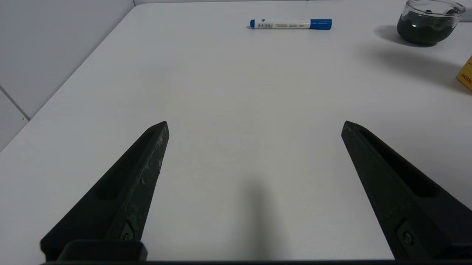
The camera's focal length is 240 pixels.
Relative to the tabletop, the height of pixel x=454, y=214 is 10.3 cm.
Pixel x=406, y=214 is 9.5 cm above the tabletop.
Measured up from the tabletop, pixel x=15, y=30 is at 7.4 cm.
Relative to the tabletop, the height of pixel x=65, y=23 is 5.4 cm.
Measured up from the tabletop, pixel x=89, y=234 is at 10.6 cm.
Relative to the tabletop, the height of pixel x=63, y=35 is 4.2 cm.
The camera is 16.7 cm above the tabletop.
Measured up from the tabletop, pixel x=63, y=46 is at 3.2 cm.
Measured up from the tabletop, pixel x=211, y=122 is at 0.0 cm.
